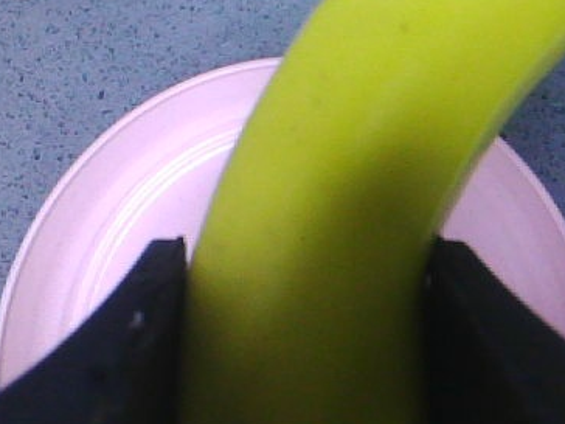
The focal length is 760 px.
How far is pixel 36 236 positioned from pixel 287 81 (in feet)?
0.662

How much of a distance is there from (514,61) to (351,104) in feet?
0.071

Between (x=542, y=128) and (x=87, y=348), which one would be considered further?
(x=542, y=128)

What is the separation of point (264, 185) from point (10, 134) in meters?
0.248

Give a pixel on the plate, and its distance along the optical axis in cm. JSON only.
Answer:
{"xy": [106, 212], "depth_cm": 28.5}

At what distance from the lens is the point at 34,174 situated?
31.3 centimetres

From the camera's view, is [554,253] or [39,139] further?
[39,139]

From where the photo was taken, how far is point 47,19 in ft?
1.079

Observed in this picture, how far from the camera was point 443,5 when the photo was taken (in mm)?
91

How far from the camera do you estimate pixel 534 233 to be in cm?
24.7

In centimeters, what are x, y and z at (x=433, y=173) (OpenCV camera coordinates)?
(2.0, -0.5, 9.9)

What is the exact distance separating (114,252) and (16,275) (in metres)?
0.034

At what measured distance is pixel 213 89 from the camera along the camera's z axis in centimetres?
27.8

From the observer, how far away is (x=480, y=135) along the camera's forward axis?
0.327 feet

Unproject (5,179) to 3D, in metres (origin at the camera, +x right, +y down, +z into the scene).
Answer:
(-0.112, -0.014, 0.316)

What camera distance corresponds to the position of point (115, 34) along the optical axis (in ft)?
1.048

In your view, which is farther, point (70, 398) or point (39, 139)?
point (39, 139)

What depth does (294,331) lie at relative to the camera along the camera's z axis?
87mm
